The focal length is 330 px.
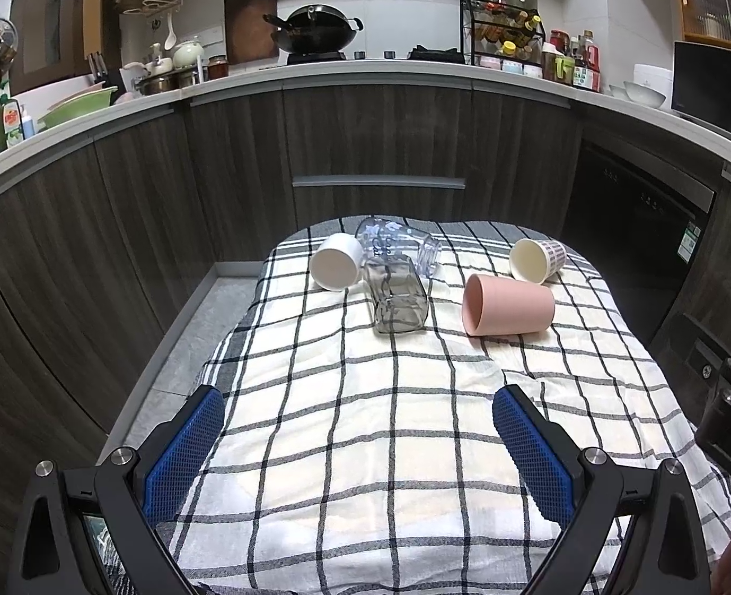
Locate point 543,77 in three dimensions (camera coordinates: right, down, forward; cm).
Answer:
(75.4, -91.5, 98.2)

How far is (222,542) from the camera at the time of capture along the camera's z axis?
0.643 ft

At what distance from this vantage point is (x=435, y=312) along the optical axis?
43.3 centimetres

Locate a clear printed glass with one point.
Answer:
(398, 244)

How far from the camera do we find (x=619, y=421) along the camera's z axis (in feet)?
0.88

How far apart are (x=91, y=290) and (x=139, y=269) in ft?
0.69

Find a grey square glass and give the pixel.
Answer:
(397,294)

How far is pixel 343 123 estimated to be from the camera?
94.9 cm

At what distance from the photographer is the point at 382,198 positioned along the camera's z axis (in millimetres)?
1103

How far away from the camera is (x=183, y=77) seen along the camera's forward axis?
1.12 meters

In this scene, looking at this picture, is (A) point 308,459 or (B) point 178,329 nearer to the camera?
(A) point 308,459

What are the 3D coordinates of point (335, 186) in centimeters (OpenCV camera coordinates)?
(-10.2, -38.5, 108.5)

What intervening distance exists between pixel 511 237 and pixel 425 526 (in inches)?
21.76

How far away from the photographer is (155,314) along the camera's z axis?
897 millimetres

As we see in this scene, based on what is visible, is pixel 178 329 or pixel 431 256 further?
pixel 178 329

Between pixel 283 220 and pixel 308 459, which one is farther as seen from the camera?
pixel 283 220

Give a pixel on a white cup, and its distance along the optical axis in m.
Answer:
(336, 268), 0.447 m

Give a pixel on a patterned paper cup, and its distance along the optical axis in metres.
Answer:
(537, 260), 0.447 metres

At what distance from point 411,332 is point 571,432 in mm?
231

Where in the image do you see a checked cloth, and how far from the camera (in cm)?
(394,445), 28.0 cm

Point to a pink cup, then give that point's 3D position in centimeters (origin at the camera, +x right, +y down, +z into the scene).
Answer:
(509, 305), at (16.9, 1.0, 35.6)

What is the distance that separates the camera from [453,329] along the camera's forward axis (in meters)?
0.41

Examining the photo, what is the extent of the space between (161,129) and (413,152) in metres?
0.85
